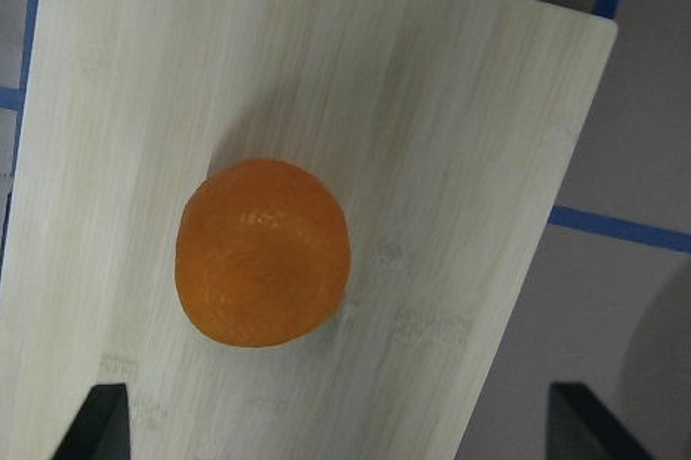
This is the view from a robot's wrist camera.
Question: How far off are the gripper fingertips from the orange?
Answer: 9.4 centimetres.

